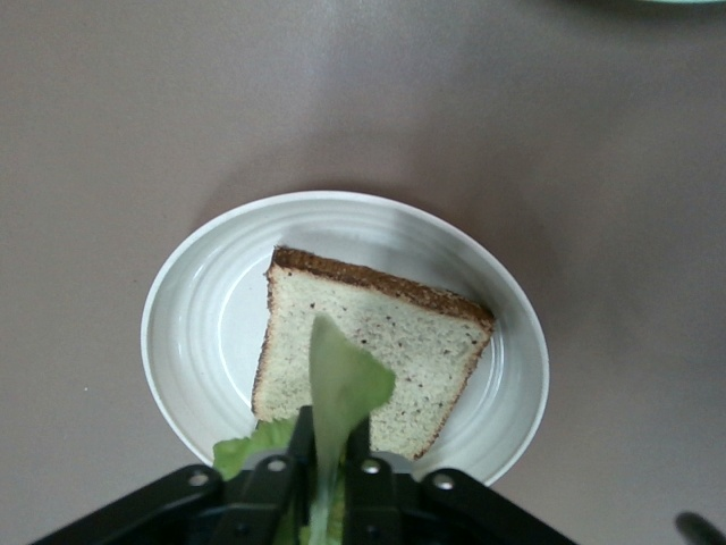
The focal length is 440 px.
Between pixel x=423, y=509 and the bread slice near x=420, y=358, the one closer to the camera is pixel x=423, y=509.
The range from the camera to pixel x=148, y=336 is 8.5 inches.
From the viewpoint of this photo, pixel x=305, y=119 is 7.4 inches away.
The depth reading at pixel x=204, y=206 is 8.3 inches.
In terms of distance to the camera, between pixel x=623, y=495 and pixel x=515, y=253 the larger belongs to pixel x=623, y=495.
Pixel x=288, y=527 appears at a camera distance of 4.0 inches.
